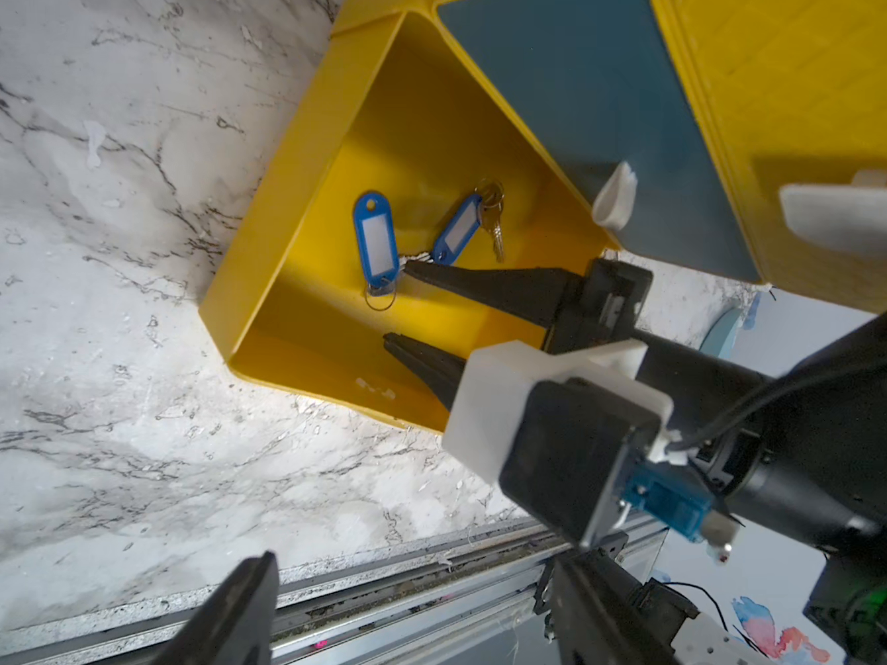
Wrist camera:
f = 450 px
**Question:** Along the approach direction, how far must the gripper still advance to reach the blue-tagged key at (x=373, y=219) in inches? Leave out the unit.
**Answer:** 6.8

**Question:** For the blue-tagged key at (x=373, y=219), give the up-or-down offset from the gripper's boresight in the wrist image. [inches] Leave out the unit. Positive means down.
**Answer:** -1.1

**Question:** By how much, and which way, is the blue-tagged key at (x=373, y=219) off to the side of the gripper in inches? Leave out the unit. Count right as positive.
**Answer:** -0.8

